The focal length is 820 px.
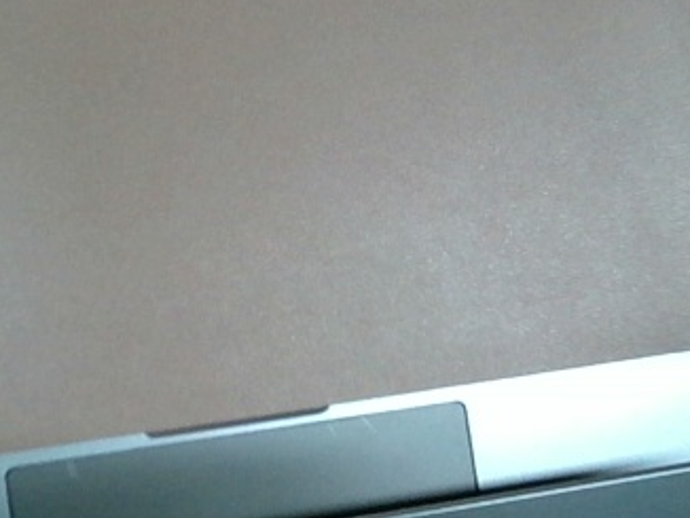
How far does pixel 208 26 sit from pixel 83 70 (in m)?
0.041

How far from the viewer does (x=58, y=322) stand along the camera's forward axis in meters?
0.243

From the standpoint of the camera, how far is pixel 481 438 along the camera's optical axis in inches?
9.59

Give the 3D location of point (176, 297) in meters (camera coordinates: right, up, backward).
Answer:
(-0.051, -0.012, -0.248)

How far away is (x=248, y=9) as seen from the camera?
0.264m

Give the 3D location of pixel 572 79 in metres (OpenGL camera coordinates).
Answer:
(0.073, 0.057, -0.269)

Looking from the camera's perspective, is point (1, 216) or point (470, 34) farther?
point (470, 34)

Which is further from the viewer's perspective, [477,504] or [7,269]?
[7,269]

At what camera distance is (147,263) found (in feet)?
0.815

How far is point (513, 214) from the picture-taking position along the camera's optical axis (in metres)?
0.260

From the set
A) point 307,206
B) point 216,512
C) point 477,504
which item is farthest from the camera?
point 307,206

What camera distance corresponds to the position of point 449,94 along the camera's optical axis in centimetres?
26.5

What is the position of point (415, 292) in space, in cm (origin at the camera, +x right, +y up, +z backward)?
(2.2, -1.1, -25.4)

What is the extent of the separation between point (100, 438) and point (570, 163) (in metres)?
0.168

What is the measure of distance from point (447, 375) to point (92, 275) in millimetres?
112

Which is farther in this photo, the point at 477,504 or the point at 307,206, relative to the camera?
the point at 307,206

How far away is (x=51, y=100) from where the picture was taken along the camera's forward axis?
10.00 inches

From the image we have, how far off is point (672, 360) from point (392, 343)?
0.087 m

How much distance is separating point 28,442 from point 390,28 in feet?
0.555

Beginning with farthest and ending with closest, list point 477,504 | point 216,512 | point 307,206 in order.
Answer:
point 307,206 > point 216,512 > point 477,504

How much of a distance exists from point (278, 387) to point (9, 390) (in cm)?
8.0

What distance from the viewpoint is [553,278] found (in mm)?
258

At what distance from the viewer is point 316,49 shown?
0.263 m
